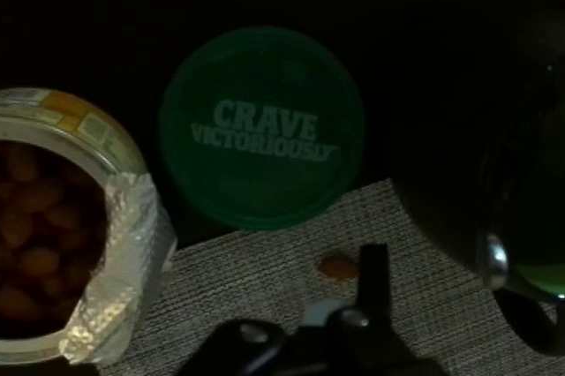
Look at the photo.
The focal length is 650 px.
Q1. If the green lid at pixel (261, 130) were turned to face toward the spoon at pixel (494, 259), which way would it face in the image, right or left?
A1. right

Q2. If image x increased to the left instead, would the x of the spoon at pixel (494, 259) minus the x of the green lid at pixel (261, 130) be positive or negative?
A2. negative

